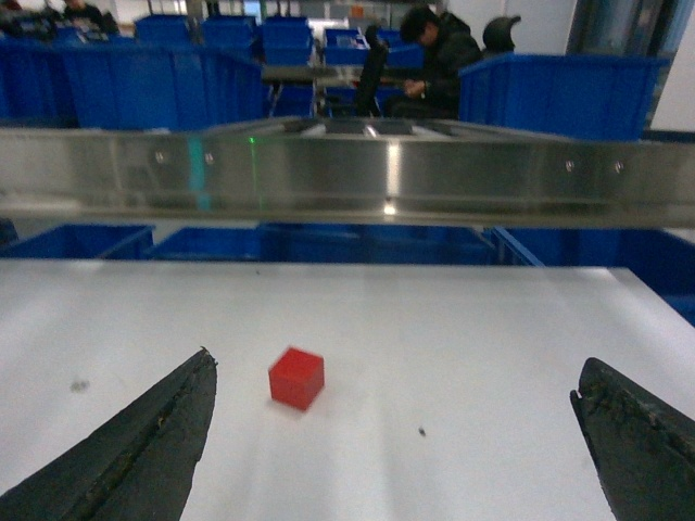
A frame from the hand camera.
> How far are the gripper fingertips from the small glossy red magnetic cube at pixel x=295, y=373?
27.1 cm
